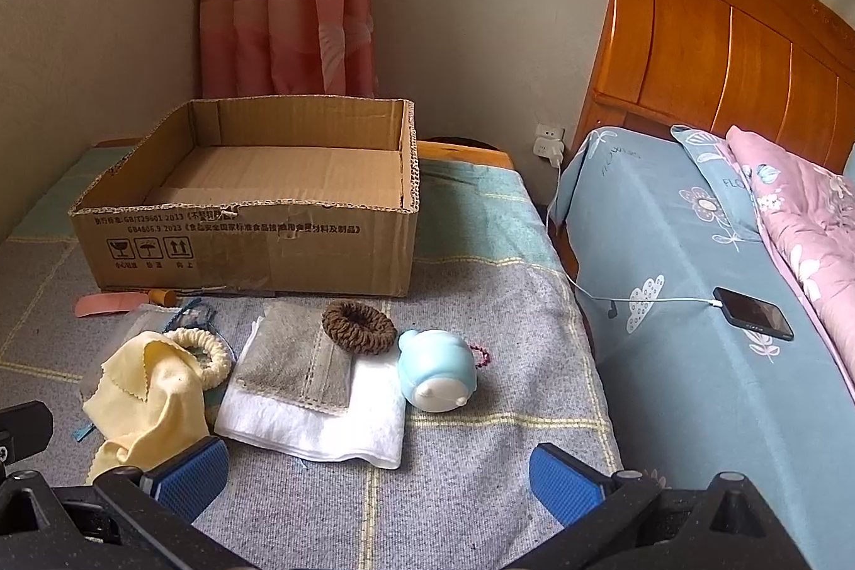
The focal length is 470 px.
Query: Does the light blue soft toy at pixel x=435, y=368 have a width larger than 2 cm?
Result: yes
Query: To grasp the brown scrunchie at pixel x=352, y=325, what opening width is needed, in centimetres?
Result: 4.8 cm
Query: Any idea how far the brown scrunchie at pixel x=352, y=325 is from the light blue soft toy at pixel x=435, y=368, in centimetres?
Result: 6.3 cm
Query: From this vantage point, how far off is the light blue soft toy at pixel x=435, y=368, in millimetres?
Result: 255 mm
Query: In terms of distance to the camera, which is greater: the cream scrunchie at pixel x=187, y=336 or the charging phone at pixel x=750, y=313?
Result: the charging phone
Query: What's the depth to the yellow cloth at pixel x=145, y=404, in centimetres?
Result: 24.7 cm
